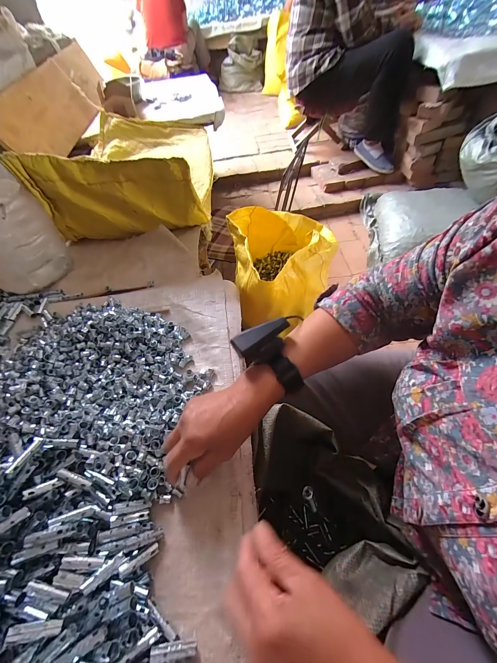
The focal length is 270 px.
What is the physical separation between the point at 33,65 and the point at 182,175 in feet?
2.242

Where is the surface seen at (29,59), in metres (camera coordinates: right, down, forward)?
(-0.592, -0.735, 0.688)

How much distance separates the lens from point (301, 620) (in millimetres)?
190

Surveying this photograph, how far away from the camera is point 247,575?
0.715ft

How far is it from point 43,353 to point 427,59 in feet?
5.256

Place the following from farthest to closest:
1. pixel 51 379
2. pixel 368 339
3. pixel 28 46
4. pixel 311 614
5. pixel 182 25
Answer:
1. pixel 182 25
2. pixel 28 46
3. pixel 51 379
4. pixel 368 339
5. pixel 311 614

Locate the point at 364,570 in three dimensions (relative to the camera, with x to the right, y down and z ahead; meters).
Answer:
(0.147, 0.301, 0.352)

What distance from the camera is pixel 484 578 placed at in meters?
0.203

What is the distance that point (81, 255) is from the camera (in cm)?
59.6

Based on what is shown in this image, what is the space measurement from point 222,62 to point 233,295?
6.875ft

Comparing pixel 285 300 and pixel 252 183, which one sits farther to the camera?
pixel 252 183

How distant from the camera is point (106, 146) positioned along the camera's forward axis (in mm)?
805

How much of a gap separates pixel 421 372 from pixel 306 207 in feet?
4.450

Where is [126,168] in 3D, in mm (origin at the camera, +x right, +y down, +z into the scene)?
(-220, -295, 470)

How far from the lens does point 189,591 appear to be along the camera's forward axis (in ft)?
0.901

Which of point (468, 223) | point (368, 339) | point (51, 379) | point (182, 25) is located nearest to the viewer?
point (468, 223)

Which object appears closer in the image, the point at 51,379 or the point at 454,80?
the point at 51,379

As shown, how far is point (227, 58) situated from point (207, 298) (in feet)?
6.837

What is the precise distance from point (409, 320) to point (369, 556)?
1.049 feet

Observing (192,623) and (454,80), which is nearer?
(192,623)

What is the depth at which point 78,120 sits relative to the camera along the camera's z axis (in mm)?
800

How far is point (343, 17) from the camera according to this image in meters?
1.037

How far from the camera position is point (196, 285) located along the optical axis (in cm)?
52.2
